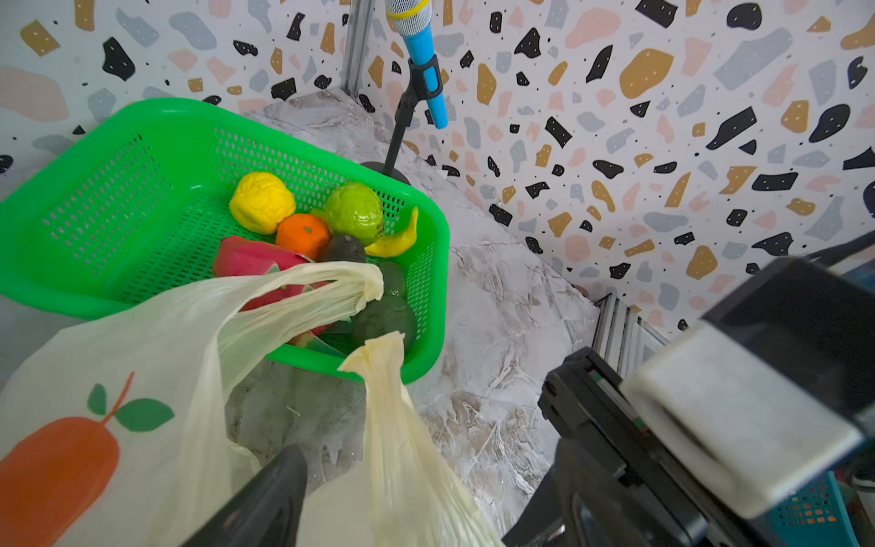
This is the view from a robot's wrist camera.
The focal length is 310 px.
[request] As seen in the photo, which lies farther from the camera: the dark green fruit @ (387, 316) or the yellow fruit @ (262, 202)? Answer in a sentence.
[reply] As for the dark green fruit @ (387, 316) and the yellow fruit @ (262, 202), the farther away is the yellow fruit.
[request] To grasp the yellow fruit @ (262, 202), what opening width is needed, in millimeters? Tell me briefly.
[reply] The yellow fruit @ (262, 202) measures 70 mm across.
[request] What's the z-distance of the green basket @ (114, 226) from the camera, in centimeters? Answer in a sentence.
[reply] The green basket @ (114, 226) has a depth from the camera of 31.5 cm.
